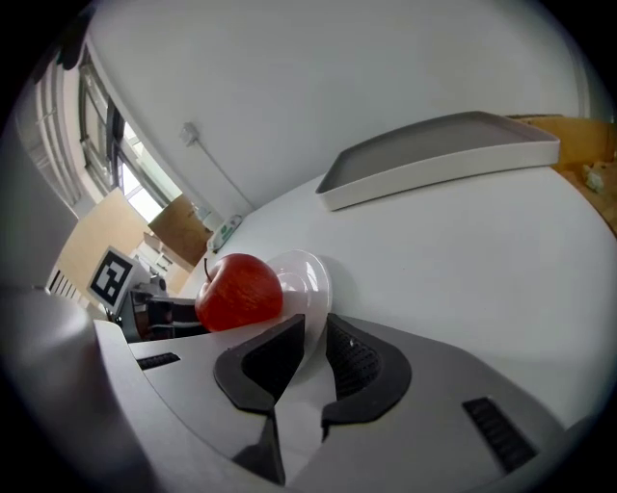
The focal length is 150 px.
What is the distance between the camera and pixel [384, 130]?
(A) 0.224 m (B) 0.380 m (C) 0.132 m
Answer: (B) 0.380 m
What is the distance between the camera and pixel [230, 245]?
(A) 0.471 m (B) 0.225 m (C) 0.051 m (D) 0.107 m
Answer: (A) 0.471 m
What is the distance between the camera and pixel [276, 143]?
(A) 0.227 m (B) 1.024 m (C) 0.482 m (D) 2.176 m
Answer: (C) 0.482 m
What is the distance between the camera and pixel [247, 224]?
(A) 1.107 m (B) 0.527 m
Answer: (B) 0.527 m
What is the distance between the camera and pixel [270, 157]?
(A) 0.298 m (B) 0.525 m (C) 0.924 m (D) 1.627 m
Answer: (B) 0.525 m
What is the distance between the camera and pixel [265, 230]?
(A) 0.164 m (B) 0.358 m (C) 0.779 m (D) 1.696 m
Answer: (B) 0.358 m
